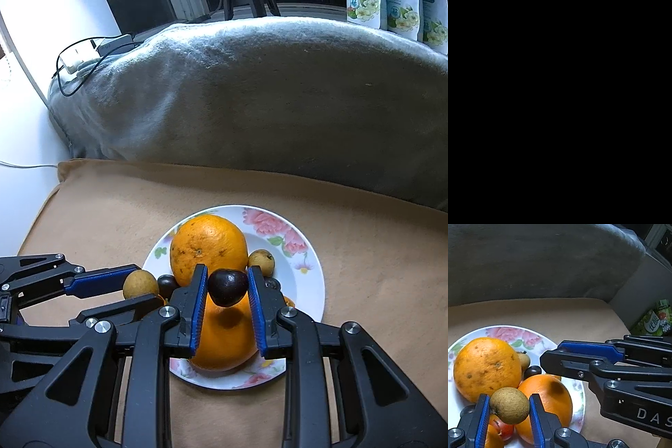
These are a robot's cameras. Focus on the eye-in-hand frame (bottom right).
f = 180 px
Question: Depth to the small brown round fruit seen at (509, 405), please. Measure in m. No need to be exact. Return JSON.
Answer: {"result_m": 0.10}

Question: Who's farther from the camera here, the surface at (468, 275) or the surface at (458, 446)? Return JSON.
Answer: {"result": "surface at (468, 275)"}

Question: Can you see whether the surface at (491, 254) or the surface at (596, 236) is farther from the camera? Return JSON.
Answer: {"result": "surface at (596, 236)"}

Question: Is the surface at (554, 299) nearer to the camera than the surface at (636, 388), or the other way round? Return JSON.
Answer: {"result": "surface at (636, 388)"}

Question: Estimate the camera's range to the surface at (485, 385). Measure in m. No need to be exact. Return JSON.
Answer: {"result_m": 0.15}

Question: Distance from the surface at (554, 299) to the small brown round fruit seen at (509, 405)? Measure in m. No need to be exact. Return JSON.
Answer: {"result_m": 0.28}

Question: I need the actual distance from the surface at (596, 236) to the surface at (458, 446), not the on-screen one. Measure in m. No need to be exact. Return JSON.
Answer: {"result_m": 0.33}

